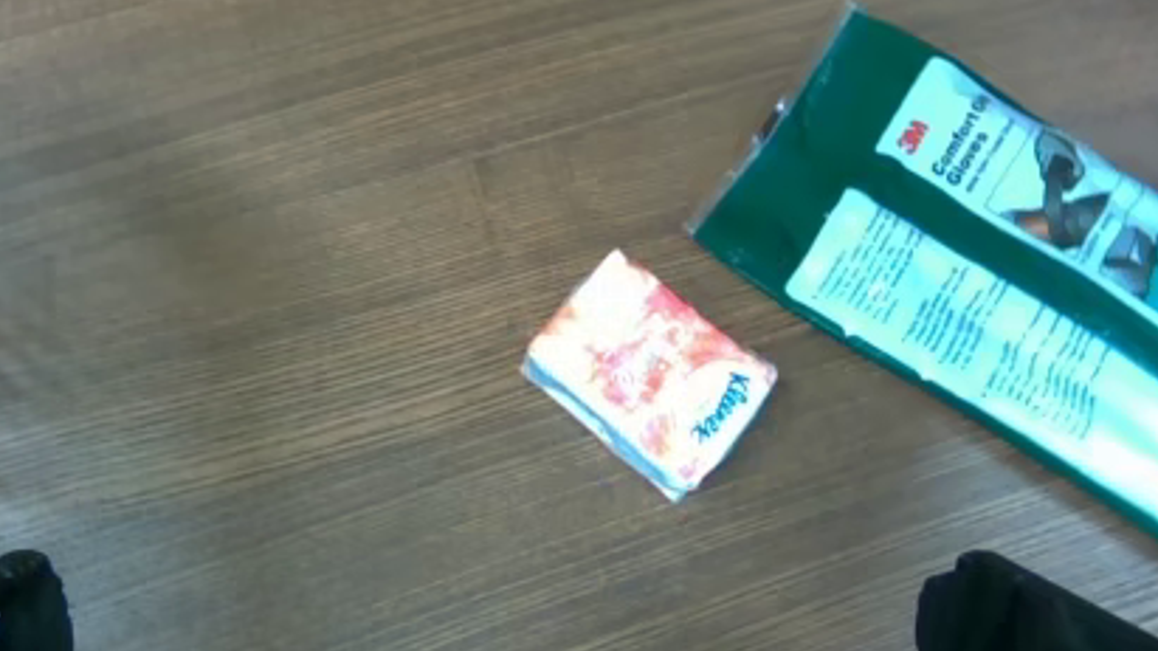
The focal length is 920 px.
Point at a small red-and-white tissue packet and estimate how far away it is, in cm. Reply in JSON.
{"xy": [635, 362], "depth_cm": 31.4}
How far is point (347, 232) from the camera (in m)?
0.353
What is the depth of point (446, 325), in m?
0.342
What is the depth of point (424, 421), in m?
0.329
